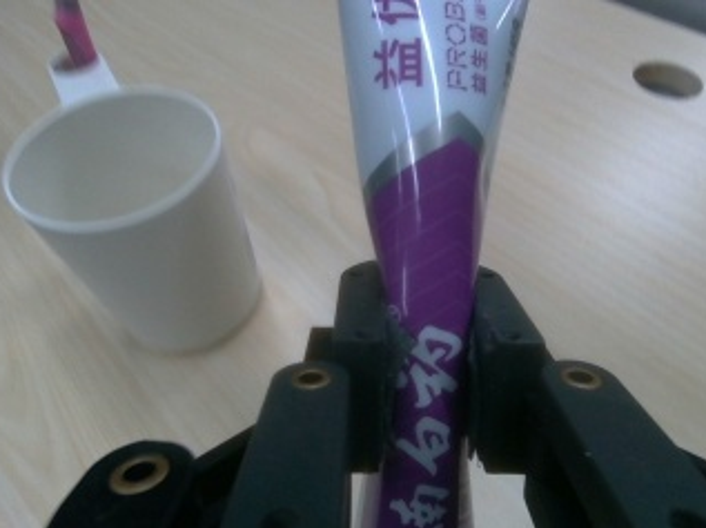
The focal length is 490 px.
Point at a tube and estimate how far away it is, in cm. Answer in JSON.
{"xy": [428, 50], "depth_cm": 7.9}
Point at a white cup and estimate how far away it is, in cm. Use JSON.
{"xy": [116, 172], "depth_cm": 21.2}
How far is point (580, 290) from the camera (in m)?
0.255
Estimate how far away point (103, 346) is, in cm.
23.8
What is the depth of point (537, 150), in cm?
32.1
